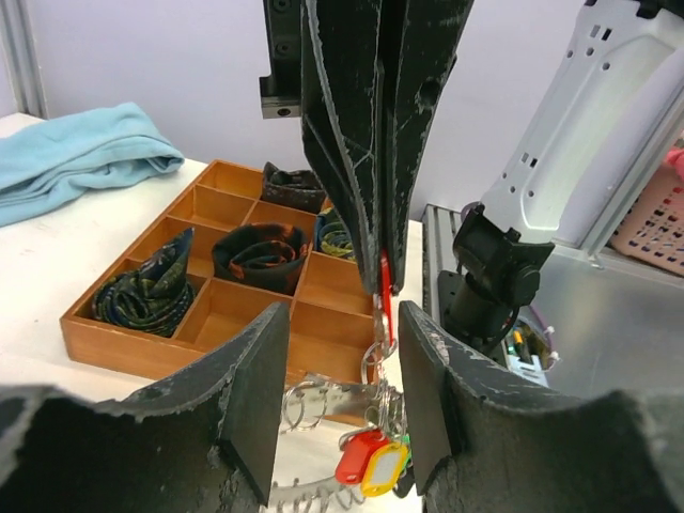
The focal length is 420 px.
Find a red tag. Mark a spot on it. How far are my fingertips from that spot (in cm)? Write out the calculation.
Where the fingertips would meet: pixel (341, 309), depth: about 14.9 cm
Red tag: pixel (361, 446), depth: about 21.5 cm
Forward = object depth - fingertip depth = 21.5 - 14.9 = 6.6 cm
Right of the fingertips: about 0.9 cm
Down from the fingertips: about 8.0 cm
Straight-line distance = sqrt(forward^2 + right^2 + down^2) = sqrt(6.6^2 + 0.9^2 + 8.0^2) = 10.4 cm
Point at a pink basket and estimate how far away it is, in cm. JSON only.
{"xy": [649, 235], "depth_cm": 71.8}
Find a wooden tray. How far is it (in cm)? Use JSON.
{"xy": [331, 309], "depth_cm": 40.1}
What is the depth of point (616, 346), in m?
0.528
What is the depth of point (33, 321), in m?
0.371
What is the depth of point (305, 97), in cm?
16.5
